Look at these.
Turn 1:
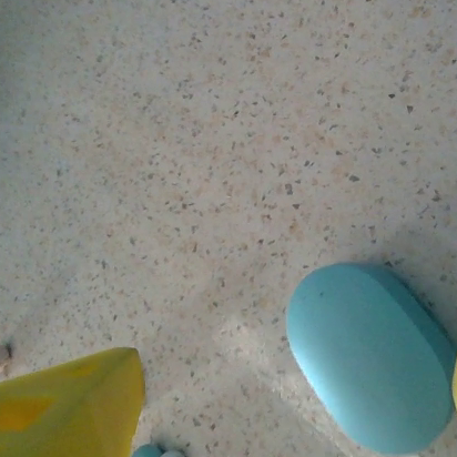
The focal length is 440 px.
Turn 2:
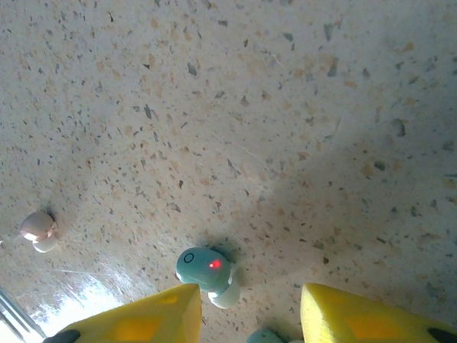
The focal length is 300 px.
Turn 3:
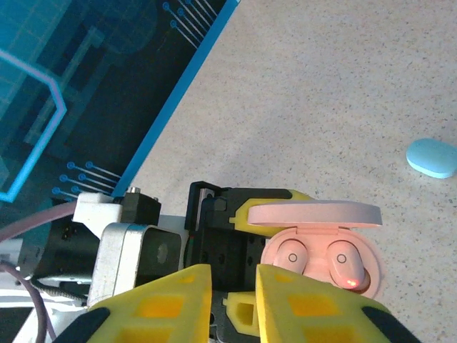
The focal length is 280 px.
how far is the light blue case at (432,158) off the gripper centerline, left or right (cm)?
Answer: Right 25.0 centimeters
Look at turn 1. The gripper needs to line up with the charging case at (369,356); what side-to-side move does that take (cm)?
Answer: Right 2.1 centimeters
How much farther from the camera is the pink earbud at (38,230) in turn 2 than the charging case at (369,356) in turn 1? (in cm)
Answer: 4.7 centimeters
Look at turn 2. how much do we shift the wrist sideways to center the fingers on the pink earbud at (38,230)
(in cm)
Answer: Left 12.3 centimeters
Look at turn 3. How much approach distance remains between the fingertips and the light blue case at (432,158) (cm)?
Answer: 25.0 centimeters
